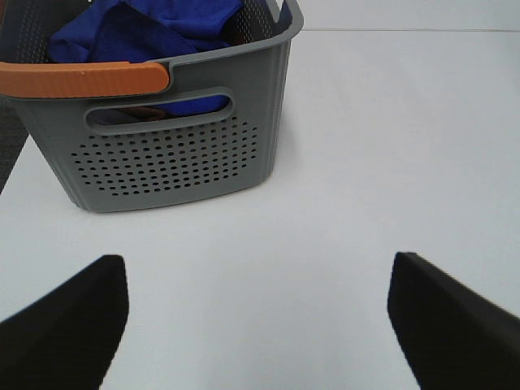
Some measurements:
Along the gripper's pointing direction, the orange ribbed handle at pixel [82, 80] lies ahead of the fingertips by 19.6 cm.
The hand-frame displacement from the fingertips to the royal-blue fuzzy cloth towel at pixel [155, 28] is 10.8 cm left, 6.8 cm up and 37.3 cm forward.
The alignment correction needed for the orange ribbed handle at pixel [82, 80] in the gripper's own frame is 12.3 cm left and 3.5 cm up.
